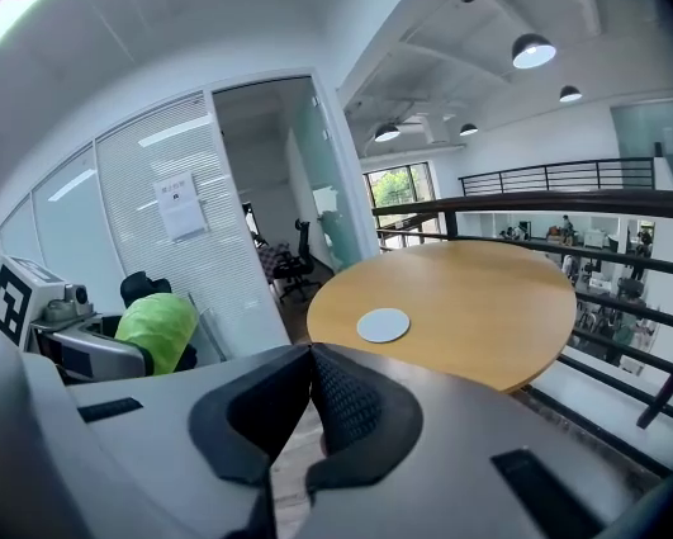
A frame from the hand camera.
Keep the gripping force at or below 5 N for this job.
Report the depth value at the dish seen at (385,325). No need to be exact. -> It's 0.6 m away.
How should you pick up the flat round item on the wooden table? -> Grip it gently by its rim and keep it level as you lift it.
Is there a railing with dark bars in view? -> Yes, a railing with dark bars runs along the right side.
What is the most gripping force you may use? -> 5 N
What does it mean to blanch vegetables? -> Boil them briefly, then cool them in ice water
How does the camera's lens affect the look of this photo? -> The wide-angle lens bends straight lines, so the room looks curved and distorted.
